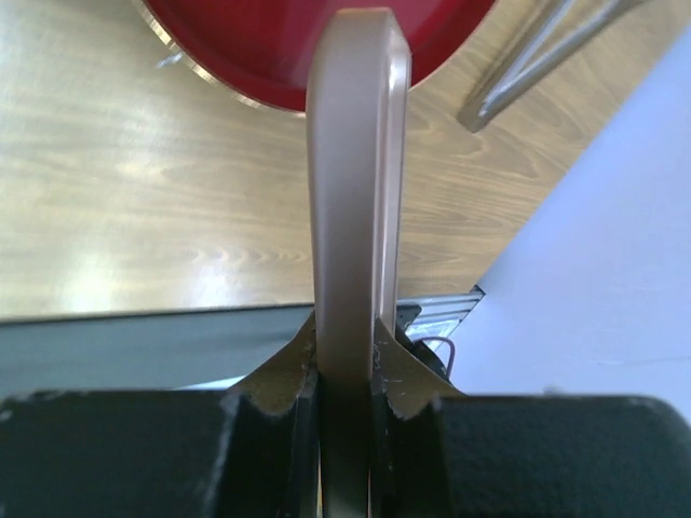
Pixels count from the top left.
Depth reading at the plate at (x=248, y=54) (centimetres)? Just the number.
26.6

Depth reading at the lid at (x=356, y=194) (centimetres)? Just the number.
7.0

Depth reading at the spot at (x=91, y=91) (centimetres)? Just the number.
23.3

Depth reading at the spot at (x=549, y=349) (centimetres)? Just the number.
73.5

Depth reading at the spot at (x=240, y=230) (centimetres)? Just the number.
36.4

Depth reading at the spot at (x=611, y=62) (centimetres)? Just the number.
52.6

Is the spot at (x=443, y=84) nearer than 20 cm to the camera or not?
no

